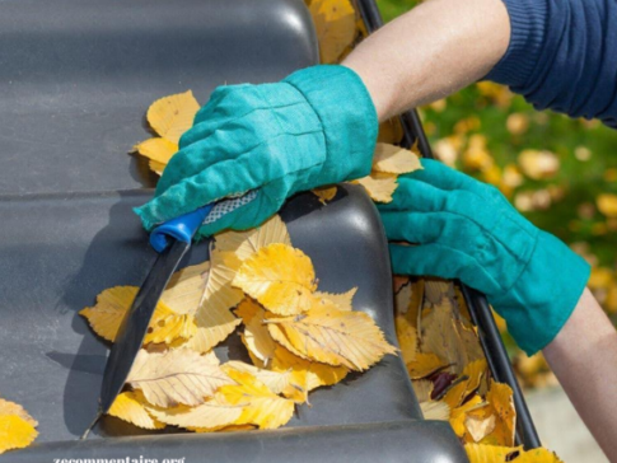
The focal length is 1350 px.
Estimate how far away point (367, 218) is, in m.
1.244
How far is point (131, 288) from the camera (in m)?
1.166
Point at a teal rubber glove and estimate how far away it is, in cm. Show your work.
Position in the image: (267, 146)
Edges: (135, 210), (369, 98)
Size in the image = √((369 − 135)² + (210 − 98)²) = 259 px
Physical size ≈ 23.2 cm
Depth = focal length × physical size / size in the image = 1350 × 23.2 / 259 = 120.9 cm
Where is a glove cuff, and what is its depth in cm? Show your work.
Position in the image: (543, 294)
Edges: (519, 346), (566, 246)
Size in the image = √((566 − 519)² + (346 − 246)²) = 110 px
Physical size ≈ 11.4 cm
Depth = focal length × physical size / size in the image = 1350 × 11.4 / 110 = 139.9 cm
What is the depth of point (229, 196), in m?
1.193
